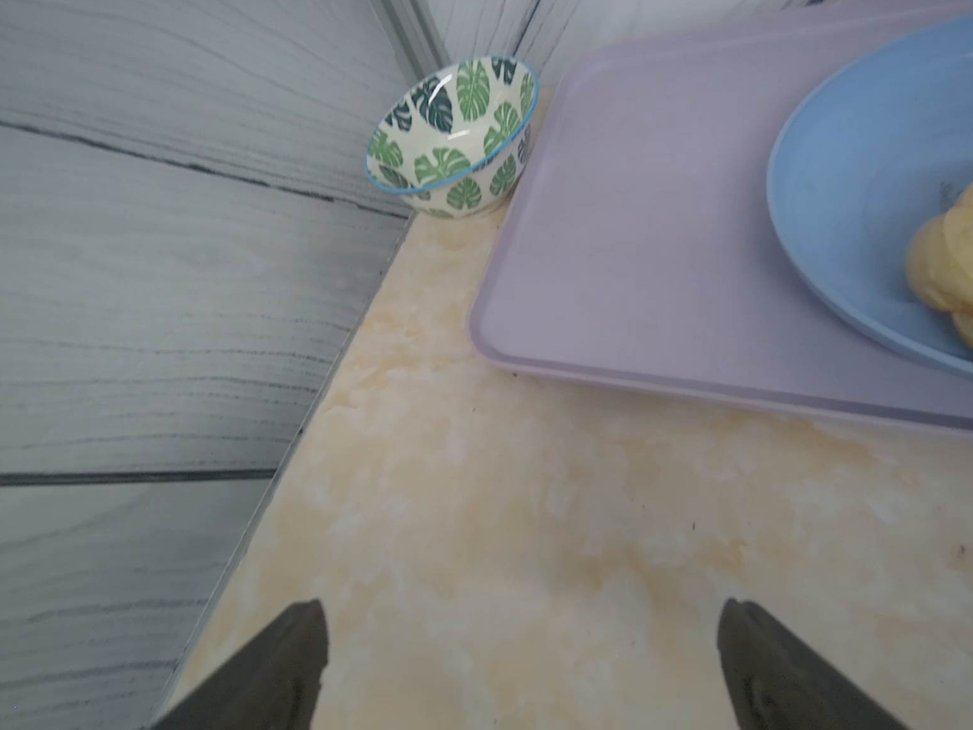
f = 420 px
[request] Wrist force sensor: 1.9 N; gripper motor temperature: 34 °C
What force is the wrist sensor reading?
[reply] 1.9 N
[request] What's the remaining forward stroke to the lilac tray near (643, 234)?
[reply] ~7.3 inches
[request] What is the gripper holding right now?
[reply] Nothing.
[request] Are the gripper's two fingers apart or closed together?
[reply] The two fingers are apart.
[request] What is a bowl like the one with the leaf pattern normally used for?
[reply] It is normally used for holding or serving food.
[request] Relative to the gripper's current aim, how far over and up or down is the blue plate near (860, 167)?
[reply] Right: 6.8 inches, then up: 3.1 inches
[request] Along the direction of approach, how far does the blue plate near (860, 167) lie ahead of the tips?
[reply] ~6.5 inches
